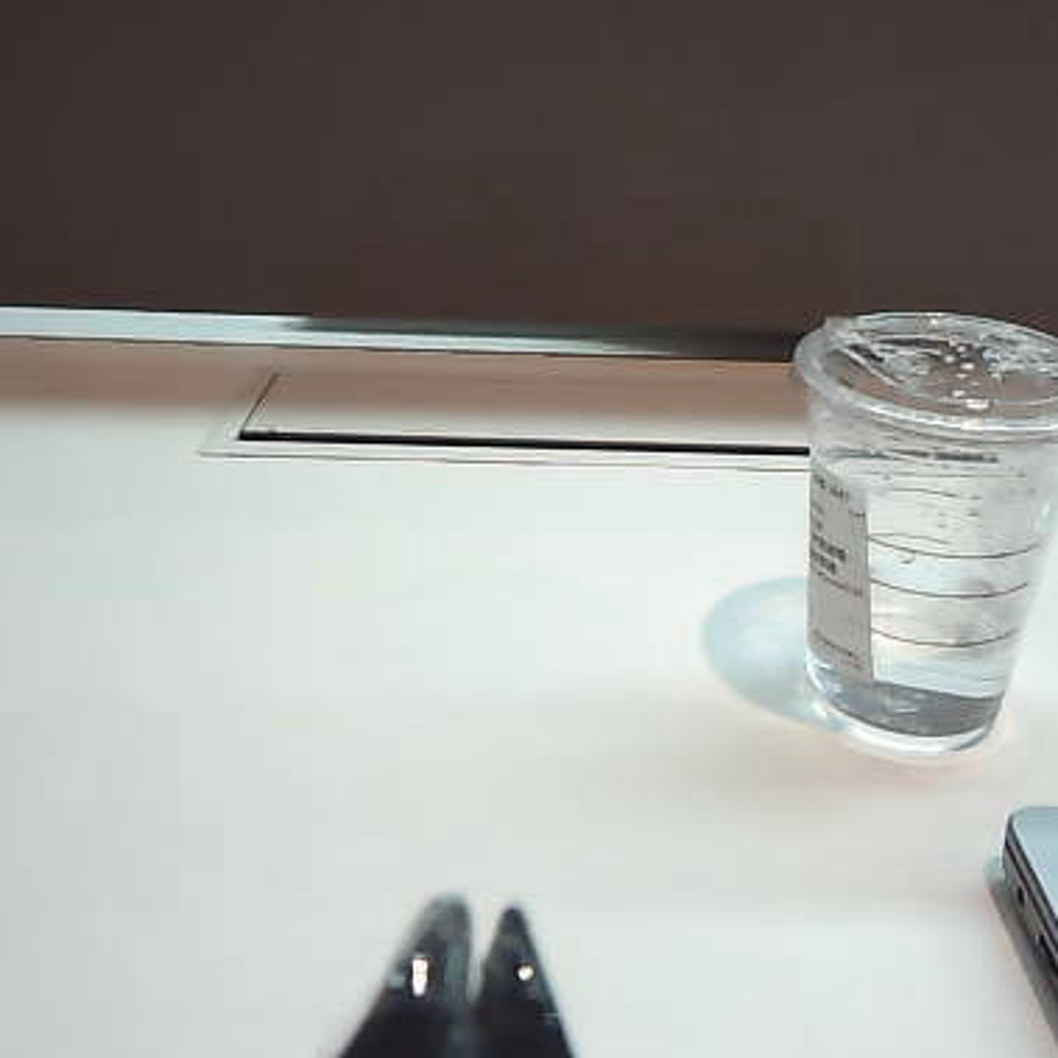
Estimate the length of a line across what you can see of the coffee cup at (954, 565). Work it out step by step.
Physical span ~ 14.1 cm
Opposite edges: (954, 316), (954, 749)
Span in pixels = 749 - 316 = 433 px
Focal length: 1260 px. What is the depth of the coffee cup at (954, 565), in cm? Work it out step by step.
Distance = focal length * physical span / span in pixels = 1260 * 14.1 / 433 = 41.0 cm
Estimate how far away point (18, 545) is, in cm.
52.0
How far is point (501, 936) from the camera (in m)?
0.338
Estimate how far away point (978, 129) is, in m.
0.687
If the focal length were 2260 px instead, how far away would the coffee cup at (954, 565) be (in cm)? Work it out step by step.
Distance = focal length * physical span / span in pixels = 2260 * 14.1 / 433 = 73.6 cm
